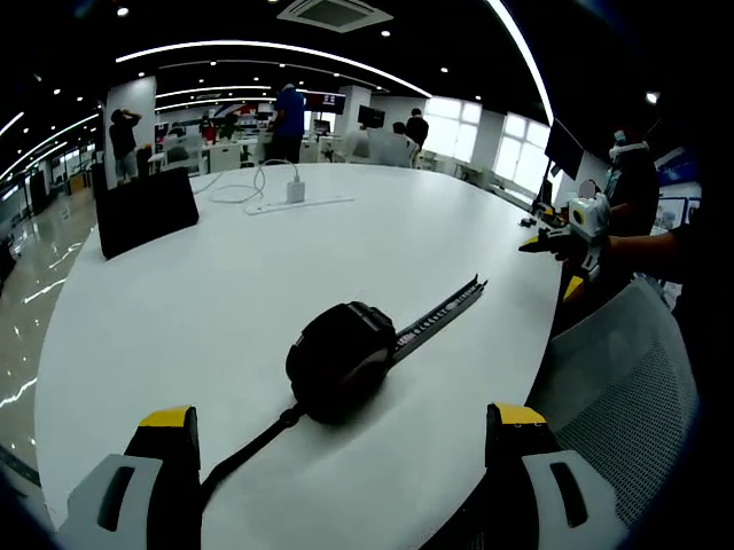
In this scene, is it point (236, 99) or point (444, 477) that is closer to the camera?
point (444, 477)

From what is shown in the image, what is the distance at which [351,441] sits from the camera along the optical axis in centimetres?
16.8

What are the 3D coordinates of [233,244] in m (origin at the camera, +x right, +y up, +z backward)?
(-0.205, 0.077, -0.376)

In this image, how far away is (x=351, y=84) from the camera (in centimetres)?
461.5

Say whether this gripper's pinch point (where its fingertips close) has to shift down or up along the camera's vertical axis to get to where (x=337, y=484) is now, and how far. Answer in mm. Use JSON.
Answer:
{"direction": "down", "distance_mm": 84}

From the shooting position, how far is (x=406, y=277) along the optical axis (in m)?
0.37

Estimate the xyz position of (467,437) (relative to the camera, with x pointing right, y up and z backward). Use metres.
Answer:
(0.104, -0.134, -0.176)

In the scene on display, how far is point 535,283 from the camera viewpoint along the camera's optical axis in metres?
0.44

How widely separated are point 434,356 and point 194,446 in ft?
0.78

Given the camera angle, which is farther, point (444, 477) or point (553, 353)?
point (553, 353)

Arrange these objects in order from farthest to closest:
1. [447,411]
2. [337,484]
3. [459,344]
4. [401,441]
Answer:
[459,344]
[447,411]
[401,441]
[337,484]

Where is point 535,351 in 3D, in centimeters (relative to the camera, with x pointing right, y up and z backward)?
(26.2, -8.8, -27.3)

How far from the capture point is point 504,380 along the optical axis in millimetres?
230

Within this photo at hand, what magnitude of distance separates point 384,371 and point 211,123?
6.45m

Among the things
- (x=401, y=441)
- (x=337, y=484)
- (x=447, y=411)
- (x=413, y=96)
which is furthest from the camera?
(x=413, y=96)

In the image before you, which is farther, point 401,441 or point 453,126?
point 453,126

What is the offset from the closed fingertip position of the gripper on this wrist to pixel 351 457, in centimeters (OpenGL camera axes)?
(-0.5, -7.1, -4.1)

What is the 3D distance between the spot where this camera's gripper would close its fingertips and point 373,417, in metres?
0.09

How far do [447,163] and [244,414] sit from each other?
5.83 meters

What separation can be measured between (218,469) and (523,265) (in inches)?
27.28

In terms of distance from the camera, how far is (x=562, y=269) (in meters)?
0.58

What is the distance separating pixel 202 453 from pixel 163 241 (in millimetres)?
402

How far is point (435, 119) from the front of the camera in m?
4.67

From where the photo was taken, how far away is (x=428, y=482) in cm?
14.2

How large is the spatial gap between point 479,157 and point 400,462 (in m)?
5.75

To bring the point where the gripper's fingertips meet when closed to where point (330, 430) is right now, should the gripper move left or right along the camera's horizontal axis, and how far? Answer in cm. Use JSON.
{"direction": "left", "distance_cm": 2.2}

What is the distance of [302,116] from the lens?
242.2 centimetres
